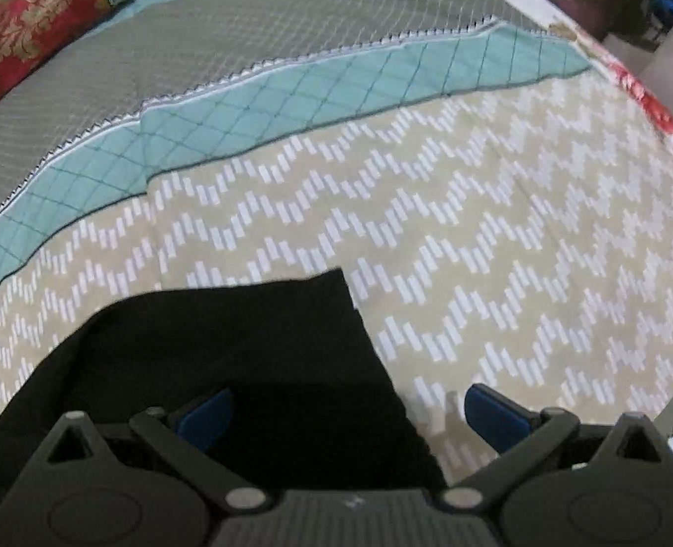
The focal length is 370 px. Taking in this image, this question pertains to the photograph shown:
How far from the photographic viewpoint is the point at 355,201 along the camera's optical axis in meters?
0.209

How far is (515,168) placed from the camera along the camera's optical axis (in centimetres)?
21.9

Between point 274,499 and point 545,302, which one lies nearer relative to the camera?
point 274,499

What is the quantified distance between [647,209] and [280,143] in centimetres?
27.7

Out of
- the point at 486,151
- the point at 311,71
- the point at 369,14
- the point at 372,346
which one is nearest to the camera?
the point at 372,346

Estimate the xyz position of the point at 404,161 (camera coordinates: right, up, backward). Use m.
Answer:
(0.042, 0.071, -0.222)

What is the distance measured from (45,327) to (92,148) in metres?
0.140

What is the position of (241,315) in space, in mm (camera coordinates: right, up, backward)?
(-46, -20, -174)

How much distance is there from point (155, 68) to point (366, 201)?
241mm

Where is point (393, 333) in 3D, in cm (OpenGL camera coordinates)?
(2.8, -3.0, -17.9)

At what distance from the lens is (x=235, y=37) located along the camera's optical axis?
279 mm

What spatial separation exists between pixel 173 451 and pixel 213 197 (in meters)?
0.170

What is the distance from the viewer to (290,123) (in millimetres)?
236

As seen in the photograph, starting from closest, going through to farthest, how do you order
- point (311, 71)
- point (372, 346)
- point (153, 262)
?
1. point (372, 346)
2. point (153, 262)
3. point (311, 71)

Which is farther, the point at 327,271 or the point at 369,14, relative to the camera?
the point at 369,14

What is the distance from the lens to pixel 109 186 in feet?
0.710

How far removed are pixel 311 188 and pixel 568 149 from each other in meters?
0.192

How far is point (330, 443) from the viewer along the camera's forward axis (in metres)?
0.149

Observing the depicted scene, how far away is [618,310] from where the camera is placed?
0.592 ft

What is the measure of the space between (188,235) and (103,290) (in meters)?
0.062

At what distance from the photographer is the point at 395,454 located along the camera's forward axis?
0.481 feet

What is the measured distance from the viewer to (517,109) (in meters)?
0.241

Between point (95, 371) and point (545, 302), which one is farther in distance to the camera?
point (545, 302)
